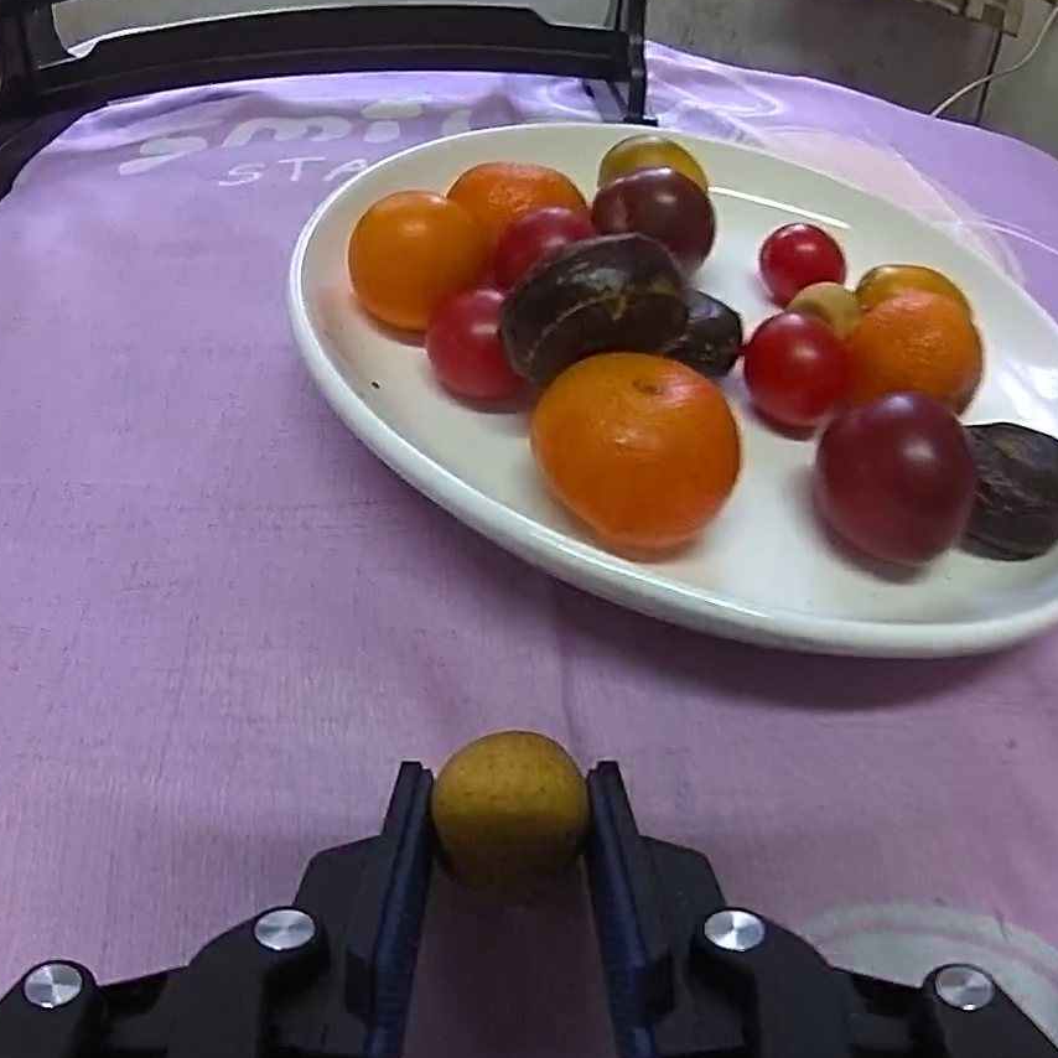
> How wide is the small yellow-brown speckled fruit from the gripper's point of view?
2.3 cm.
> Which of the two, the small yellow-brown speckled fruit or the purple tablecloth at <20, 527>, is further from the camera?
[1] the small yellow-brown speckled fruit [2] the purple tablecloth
[2]
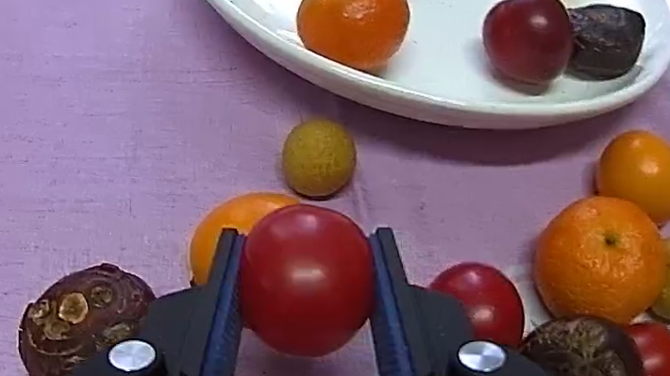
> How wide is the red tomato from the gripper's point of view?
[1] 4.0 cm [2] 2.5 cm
[2]
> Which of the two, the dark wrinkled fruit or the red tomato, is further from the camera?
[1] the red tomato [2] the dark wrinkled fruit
[2]
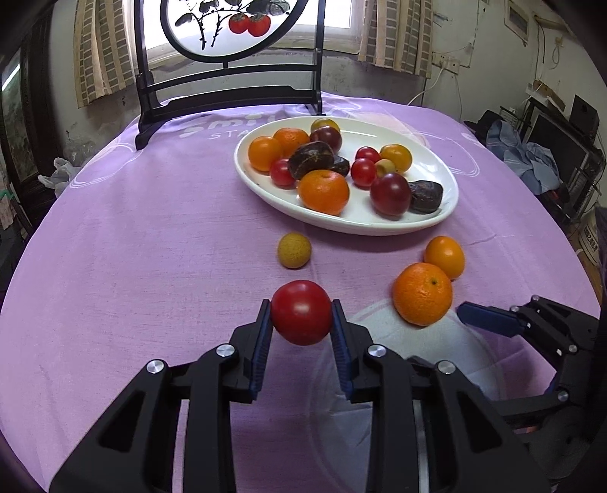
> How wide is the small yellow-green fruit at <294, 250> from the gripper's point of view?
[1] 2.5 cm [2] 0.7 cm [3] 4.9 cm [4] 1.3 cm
[1]
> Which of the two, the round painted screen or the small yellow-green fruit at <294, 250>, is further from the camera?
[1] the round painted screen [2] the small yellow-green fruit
[1]
